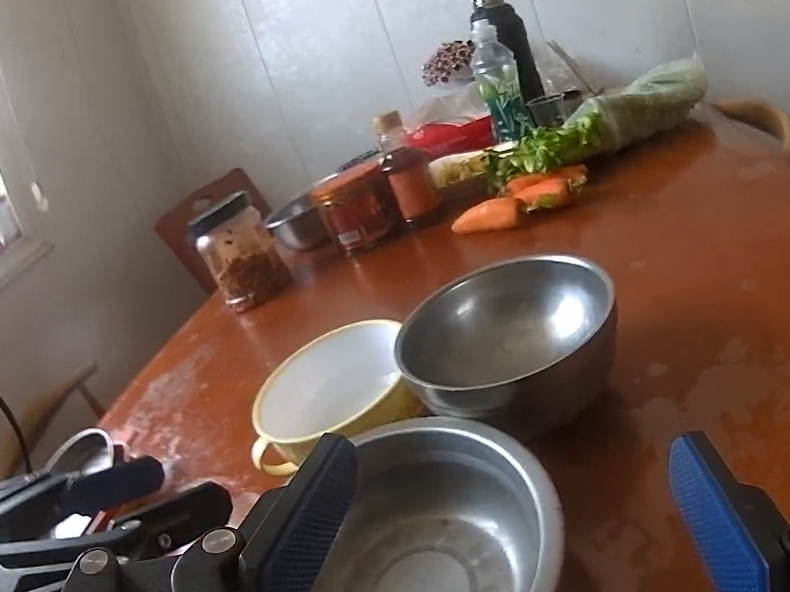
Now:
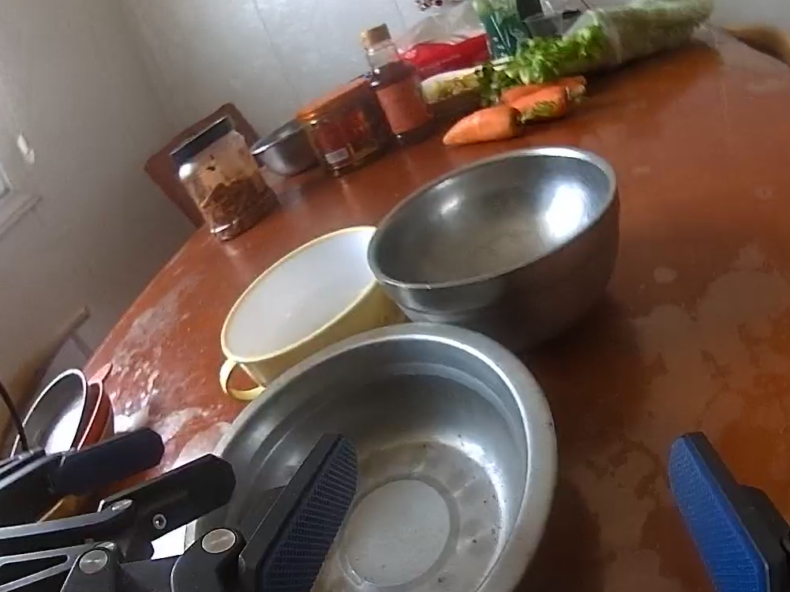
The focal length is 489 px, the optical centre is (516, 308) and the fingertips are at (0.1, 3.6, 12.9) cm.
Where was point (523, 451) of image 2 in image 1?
[534, 524]
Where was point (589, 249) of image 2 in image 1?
[592, 355]
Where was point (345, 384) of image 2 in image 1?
[372, 468]
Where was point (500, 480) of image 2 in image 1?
[513, 551]
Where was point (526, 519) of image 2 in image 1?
[539, 584]
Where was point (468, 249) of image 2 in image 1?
[482, 347]
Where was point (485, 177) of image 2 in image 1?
[497, 281]
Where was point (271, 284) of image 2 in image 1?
[297, 368]
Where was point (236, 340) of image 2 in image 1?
[267, 421]
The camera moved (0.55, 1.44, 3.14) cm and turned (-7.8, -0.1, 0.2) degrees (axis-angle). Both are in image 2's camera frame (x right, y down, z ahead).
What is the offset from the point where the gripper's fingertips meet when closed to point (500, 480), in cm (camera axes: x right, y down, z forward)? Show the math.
Same point in image 1: (513, 551)
Lens distortion: large, but it has little effect on this depth
Corrected for the turn = (513, 551) rotated by (7.8, 0.1, -0.2) degrees = (515, 473)
Parallax in x = 515 - 500 = 15 px
Pixels from centre = 515 - 516 = -1 px
Depth = (focal length × move right - pixels from centre × move ahead) / parallax = (489 × 0.55 - (-1) × 3.14) / 15 = (268.95 - (-3.14)) / 15 = 272.09 / 15 = 18.1 cm
Right of the camera ≈ -0.6 cm
Down from the camera ≈ 6.7 cm
Offset = (right, down, depth) - fingertips = (-0.6, 6.7, 18.1) - (0.1, 3.6, 12.9) = (-0.7, 3.1, 5.2) cm
Between the fingers? no
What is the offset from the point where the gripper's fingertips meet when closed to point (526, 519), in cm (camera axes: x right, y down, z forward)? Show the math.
Same point in image 1: (539, 584)
Lens distortion: too large to triangulate
Estimated depth ≈ 11.9 cm
Right of the camera ≈ 0.3 cm
Down from the camera ≈ 5.5 cm
Offset = (right, down, depth) - fingertips = (0.3, 5.5, 11.9) - (0.1, 3.6, 12.9) = (0.2, 1.9, -1.0) cm
Between the fingers? maybe
